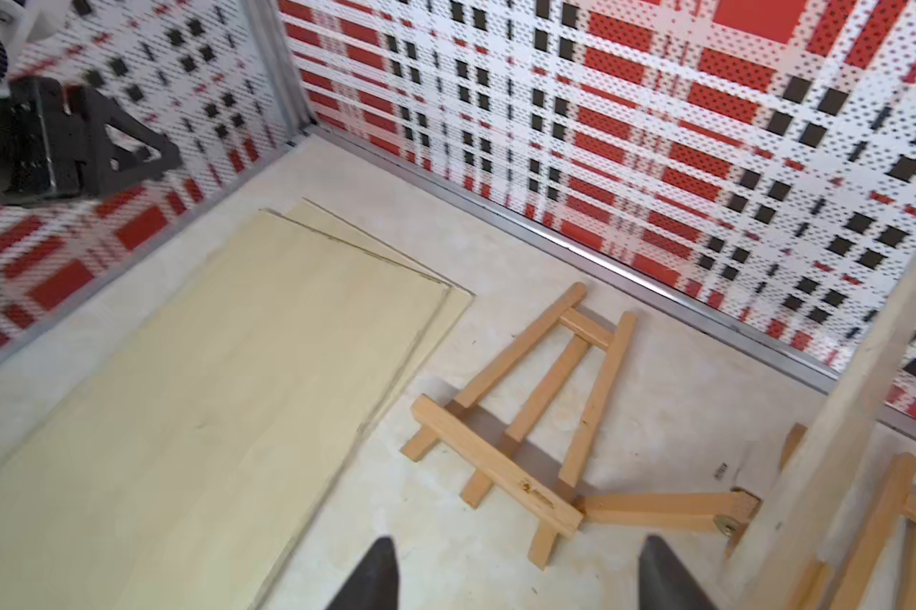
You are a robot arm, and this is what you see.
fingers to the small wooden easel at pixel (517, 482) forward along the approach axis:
26 centimetres
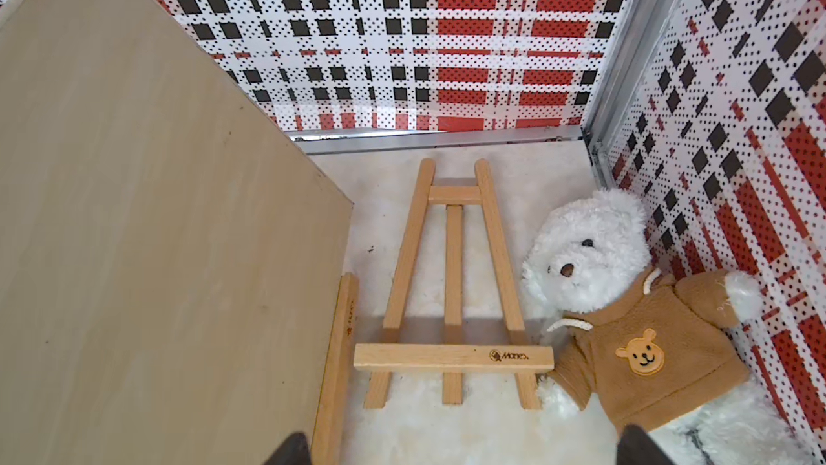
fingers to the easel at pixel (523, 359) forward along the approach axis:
25 centimetres
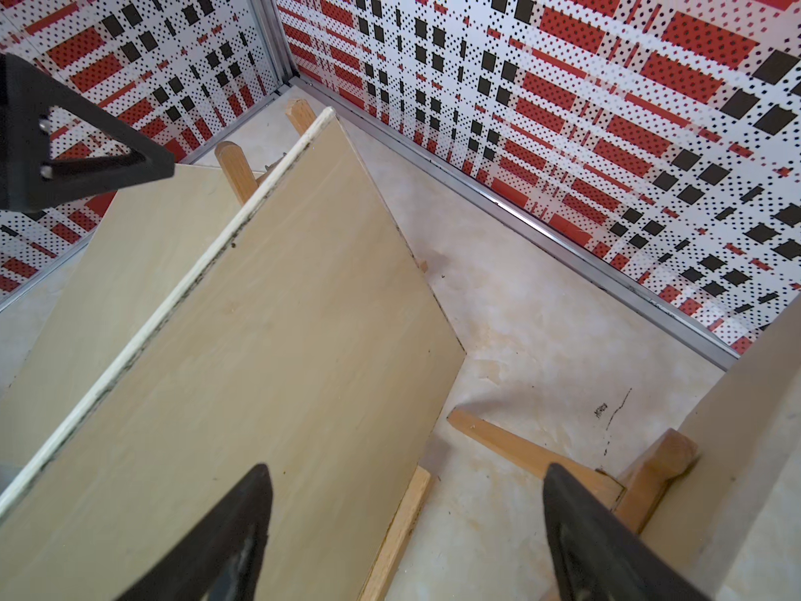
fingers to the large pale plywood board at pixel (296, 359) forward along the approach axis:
10 centimetres
